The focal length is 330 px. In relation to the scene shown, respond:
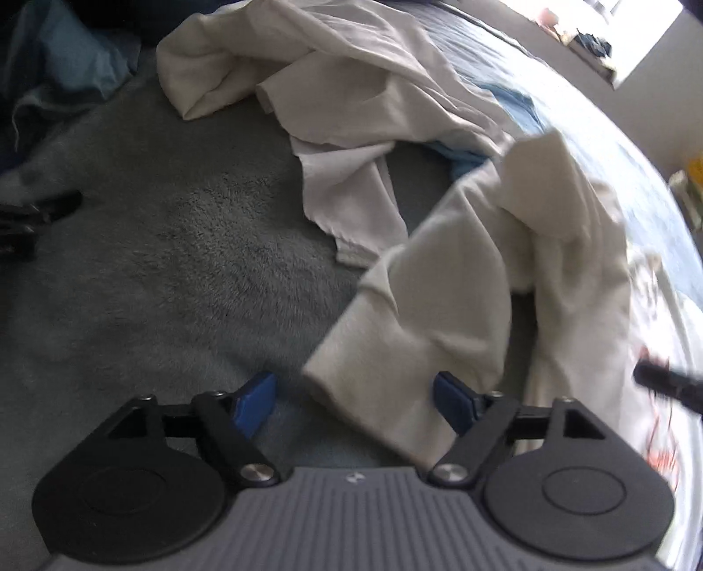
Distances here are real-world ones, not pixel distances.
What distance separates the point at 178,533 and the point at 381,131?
290 millimetres

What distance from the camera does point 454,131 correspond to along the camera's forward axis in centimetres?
26.5

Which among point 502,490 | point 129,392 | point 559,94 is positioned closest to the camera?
point 502,490

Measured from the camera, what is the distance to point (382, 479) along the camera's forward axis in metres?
0.061

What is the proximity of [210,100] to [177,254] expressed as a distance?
0.552 ft

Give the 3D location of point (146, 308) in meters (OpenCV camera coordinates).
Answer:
(-0.121, 0.004, 0.161)

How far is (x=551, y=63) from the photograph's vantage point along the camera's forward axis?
119.6cm

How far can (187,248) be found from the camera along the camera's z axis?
0.186 meters

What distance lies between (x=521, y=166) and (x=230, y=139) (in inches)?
8.86

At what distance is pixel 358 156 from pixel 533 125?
398mm

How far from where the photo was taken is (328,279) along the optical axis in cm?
21.0

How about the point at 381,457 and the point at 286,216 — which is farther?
the point at 286,216

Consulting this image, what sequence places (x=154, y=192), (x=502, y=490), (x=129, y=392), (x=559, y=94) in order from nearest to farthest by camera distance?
(x=502, y=490) → (x=129, y=392) → (x=154, y=192) → (x=559, y=94)

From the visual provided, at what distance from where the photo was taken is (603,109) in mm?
1241

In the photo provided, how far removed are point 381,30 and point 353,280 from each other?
12.86 inches

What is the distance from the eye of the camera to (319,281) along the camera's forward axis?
0.207m

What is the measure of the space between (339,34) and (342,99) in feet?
0.213

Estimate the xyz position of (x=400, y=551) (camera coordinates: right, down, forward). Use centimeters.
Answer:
(0.7, 4.2, 4.2)

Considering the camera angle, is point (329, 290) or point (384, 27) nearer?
point (329, 290)

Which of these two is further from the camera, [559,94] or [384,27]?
[559,94]

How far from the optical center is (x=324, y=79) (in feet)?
0.798

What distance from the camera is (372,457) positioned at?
167mm

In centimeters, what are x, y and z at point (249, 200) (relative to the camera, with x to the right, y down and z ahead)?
(-7.6, -7.1, 21.6)
